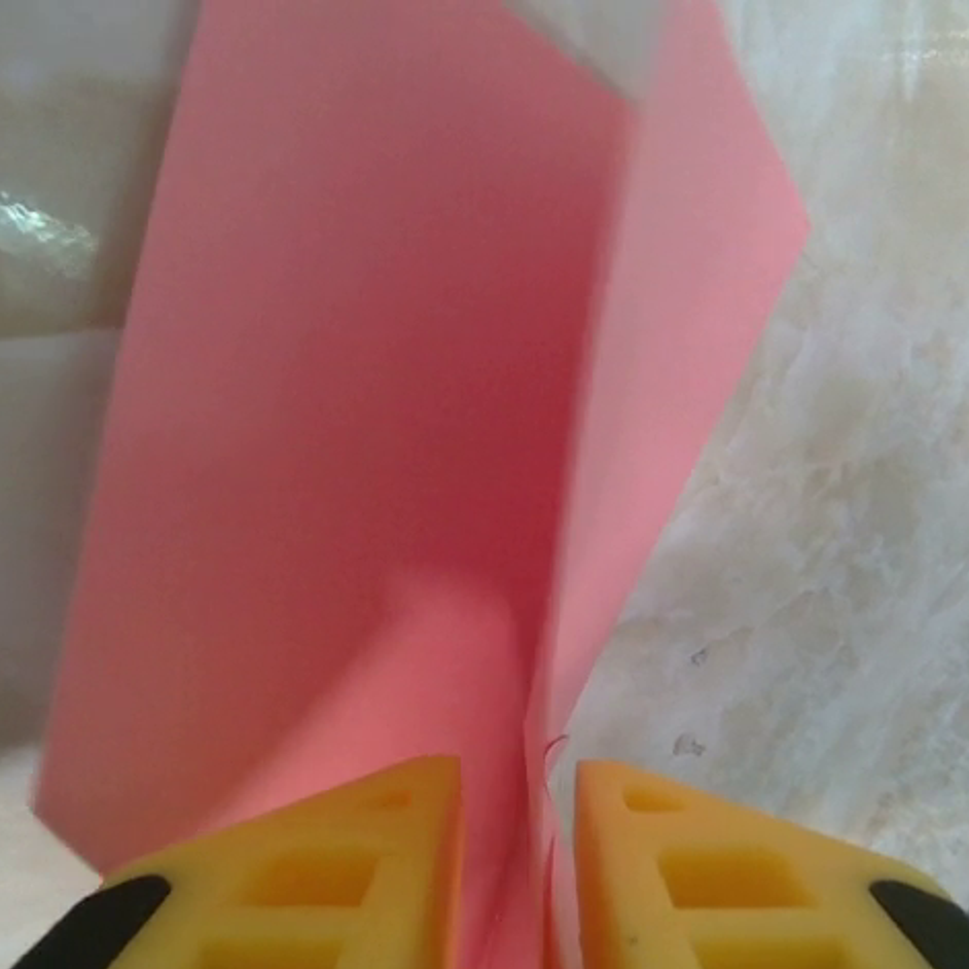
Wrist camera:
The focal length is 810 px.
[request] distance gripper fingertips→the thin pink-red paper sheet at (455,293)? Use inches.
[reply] approximately 2.5 inches
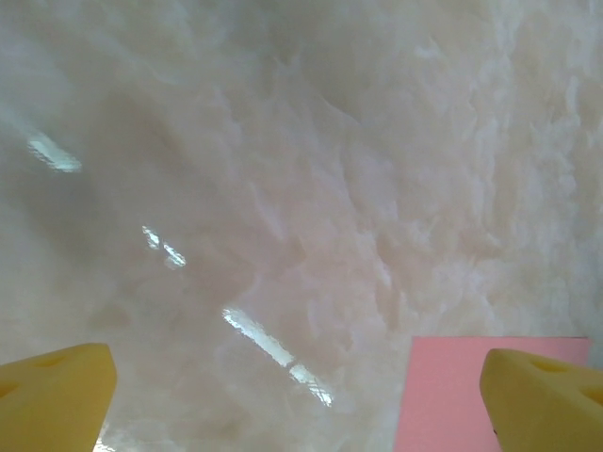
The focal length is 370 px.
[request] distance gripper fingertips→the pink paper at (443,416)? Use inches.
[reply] approximately 7.1 inches
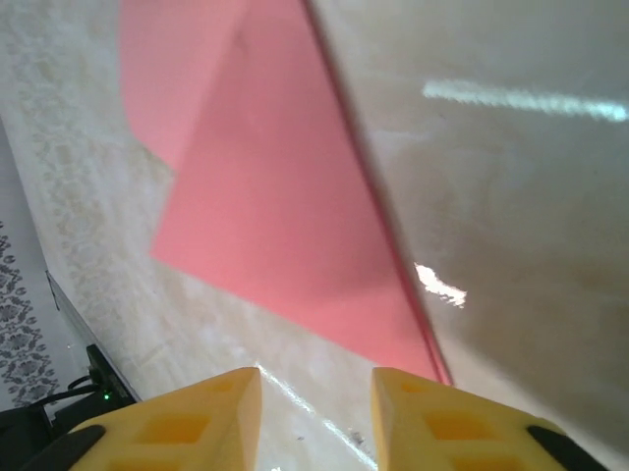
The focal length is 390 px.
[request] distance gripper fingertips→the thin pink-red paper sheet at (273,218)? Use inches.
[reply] approximately 2.5 inches
